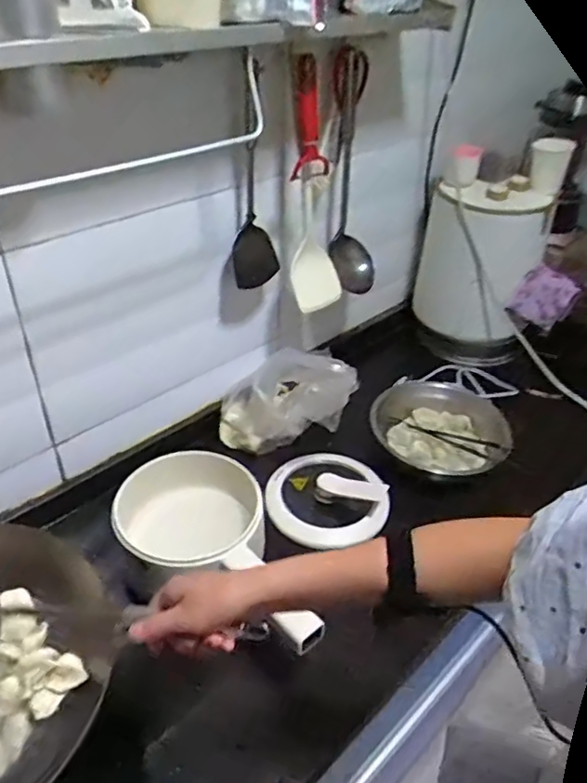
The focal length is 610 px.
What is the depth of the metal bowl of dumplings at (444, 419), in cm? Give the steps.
Endpoints: (374, 400), (505, 459)
Actual size ≈ 26.5 cm
Size in pixels = sqrt((505 - 374)^2 + (459 - 400)^2) = 144 px
Distance = focal length * actual size / size in pixels = 610 * 26.5 / 144 = 112.3 cm
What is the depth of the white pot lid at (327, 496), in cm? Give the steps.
Endpoints: (264, 501), (390, 501)
Actual size ≈ 20.6 cm
Size in pixels = 390 - 264 = 126 px
Distance = focal length * actual size / size in pixels = 610 * 20.6 / 126 = 99.7 cm
